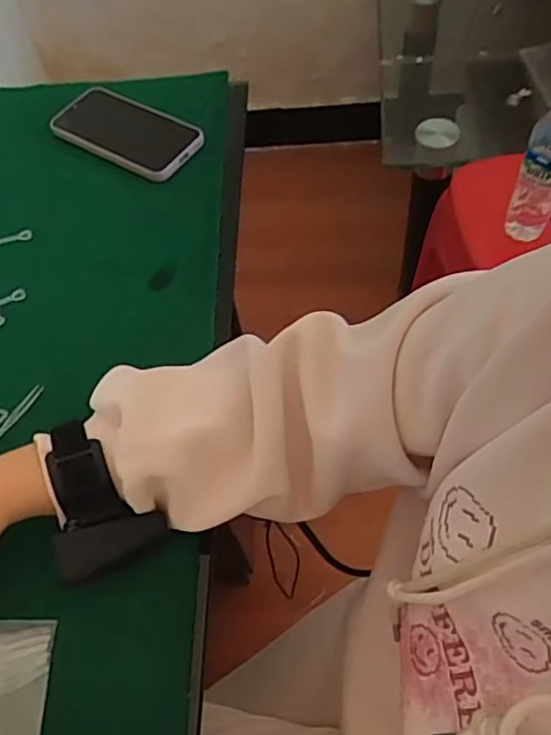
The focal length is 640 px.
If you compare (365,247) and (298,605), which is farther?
(365,247)

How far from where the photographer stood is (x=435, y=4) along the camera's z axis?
4.310ft

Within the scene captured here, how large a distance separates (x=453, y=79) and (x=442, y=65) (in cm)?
8.6

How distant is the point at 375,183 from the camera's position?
171.5 cm

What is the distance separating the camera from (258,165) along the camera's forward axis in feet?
5.407

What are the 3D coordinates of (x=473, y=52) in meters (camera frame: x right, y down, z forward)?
(0.410, -0.651, 1.334)

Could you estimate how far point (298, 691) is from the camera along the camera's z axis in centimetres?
58.8

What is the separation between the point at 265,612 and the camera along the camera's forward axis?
3.268 feet

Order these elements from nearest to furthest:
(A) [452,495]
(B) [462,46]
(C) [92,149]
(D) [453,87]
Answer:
(A) [452,495], (C) [92,149], (B) [462,46], (D) [453,87]

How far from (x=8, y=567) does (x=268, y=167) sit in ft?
4.460

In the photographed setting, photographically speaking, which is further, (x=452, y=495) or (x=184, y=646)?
(x=184, y=646)

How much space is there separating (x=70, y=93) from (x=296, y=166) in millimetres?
1011

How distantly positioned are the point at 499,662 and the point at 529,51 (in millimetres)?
1166

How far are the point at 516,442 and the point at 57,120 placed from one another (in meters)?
0.589

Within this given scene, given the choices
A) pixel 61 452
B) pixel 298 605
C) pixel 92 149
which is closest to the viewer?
pixel 61 452

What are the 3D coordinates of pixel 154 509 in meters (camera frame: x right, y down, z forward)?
(-0.080, 0.094, 0.422)

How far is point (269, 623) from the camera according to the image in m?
0.980

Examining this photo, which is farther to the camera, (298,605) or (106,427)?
(298,605)

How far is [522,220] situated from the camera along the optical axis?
0.927 meters

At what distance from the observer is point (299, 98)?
160.1 centimetres

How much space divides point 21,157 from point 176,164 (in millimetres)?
156

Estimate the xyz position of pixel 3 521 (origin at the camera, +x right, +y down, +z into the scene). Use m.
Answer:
(-0.171, 0.097, 0.403)

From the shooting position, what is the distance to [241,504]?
417 mm
